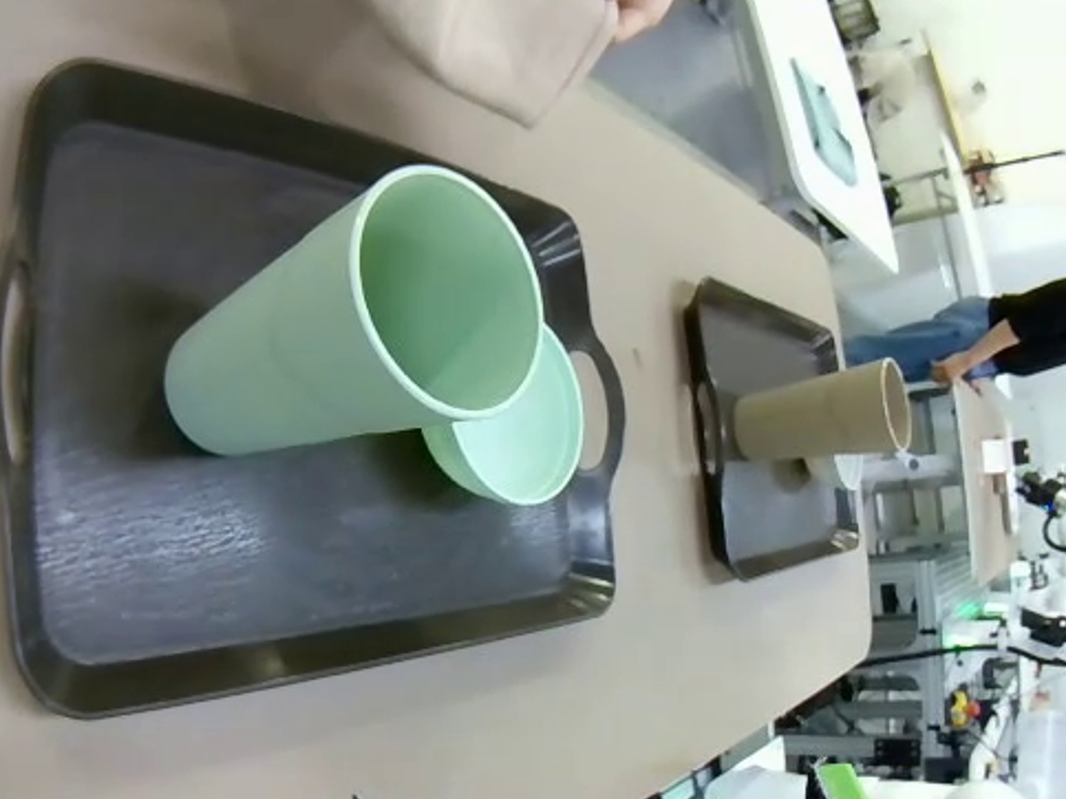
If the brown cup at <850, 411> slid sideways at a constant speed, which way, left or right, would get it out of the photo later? Left.
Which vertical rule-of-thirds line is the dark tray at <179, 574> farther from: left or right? Right.
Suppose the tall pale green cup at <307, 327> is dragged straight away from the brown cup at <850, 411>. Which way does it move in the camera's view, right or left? Left.
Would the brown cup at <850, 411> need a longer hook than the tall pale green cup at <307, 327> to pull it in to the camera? Yes.
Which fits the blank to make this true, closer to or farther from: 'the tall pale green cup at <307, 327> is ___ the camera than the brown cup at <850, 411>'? Closer to.
